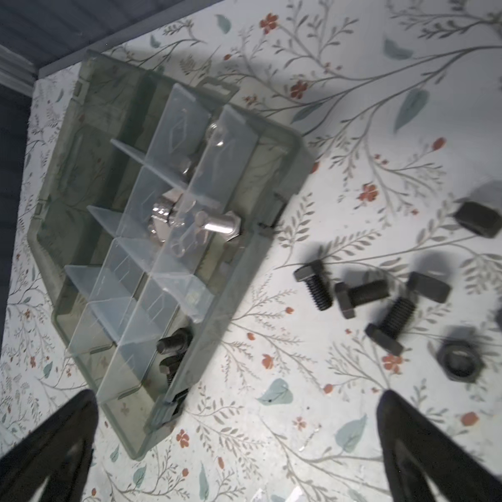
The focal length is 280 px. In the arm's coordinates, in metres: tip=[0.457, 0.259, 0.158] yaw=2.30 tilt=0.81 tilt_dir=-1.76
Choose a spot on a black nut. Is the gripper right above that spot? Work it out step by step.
Black nut: pixel (459, 359)
Spot straight below the gripper: (336, 339)
Gap right in the picture ≈ 0.075 m
Gap up in the picture ≈ -0.006 m
Picture right, in the arm's axes = (cos(yaw), sin(yaw)) = (cos(2.30), sin(2.30)) = (-0.666, 0.746)
Picture up, in the arm's axes = (-sin(yaw), cos(yaw)) = (-0.746, -0.666)
Move = gap right × picture right + gap up × picture up = 0.075 × (-0.666, 0.746) + (-0.006) × (-0.746, -0.666) = (-0.045, 0.060) m
Target = tip + move = (0.457, 0.259) + (-0.045, 0.060) = (0.412, 0.319) m
Length of the move = √((-0.045)² + 0.060²) = 0.075 m
Lined up (within 0.02 m)? 0.075 ≥ 0.02, so no
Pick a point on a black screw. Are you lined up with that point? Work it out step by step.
Black screw: pixel (309, 272)
Spot straight below the gripper: (336, 339)
Gap right in the picture ≈ -0.012 m
Gap up in the picture ≈ 0.047 m
Picture right, in the arm's axes = (cos(yaw), sin(yaw)) = (cos(2.30), sin(2.30)) = (-0.666, 0.746)
Picture up, in the arm's axes = (-sin(yaw), cos(yaw)) = (-0.746, -0.666)
Move = gap right × picture right + gap up × picture up = -0.012 × (-0.666, 0.746) + 0.047 × (-0.746, -0.666) = (-0.027, -0.040) m
Target = tip + move = (0.457, 0.259) + (-0.027, -0.040) = (0.430, 0.219) m
Length of the move = √((-0.027)² + (-0.040)²) = 0.048 m
Lined up (within 0.02 m)? 0.048 ≥ 0.02, so no
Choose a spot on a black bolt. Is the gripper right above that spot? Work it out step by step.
Black bolt: pixel (351, 297)
Spot straight below the gripper: (336, 339)
Gap right in the picture ≈ 0.015 m
Gap up in the picture ≈ 0.031 m
Picture right, in the arm's axes = (cos(yaw), sin(yaw)) = (cos(2.30), sin(2.30)) = (-0.666, 0.746)
Picture up, in the arm's axes = (-sin(yaw), cos(yaw)) = (-0.746, -0.666)
Move = gap right × picture right + gap up × picture up = 0.015 × (-0.666, 0.746) + 0.031 × (-0.746, -0.666) = (-0.033, -0.009) m
Target = tip + move = (0.457, 0.259) + (-0.033, -0.009) = (0.424, 0.250) m
Length of the move = √((-0.033)² + (-0.009)²) = 0.034 m
Lined up (within 0.02 m)? 0.034 ≥ 0.02, so no
